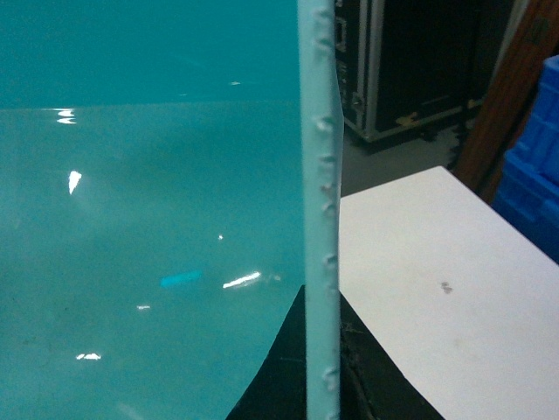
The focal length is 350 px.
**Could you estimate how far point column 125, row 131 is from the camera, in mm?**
163mm

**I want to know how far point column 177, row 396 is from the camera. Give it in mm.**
158mm

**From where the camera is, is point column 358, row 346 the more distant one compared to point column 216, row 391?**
No

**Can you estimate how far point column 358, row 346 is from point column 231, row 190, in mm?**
105mm

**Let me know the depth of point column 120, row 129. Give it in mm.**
163mm

